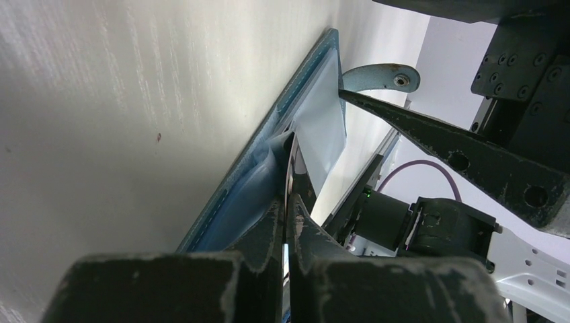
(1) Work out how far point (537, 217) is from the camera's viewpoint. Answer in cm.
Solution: 10
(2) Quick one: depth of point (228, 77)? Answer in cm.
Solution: 10
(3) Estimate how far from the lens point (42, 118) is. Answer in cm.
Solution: 6
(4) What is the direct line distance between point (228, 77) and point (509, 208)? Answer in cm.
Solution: 12
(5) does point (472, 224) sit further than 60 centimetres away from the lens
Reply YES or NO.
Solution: NO.
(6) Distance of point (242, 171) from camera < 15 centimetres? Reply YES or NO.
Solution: YES.
